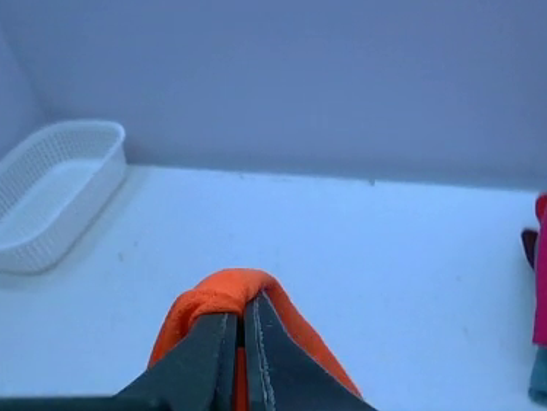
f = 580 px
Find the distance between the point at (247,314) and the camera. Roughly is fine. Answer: 12 cm
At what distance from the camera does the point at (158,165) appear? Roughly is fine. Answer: 112 cm
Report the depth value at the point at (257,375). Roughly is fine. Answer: 9 cm
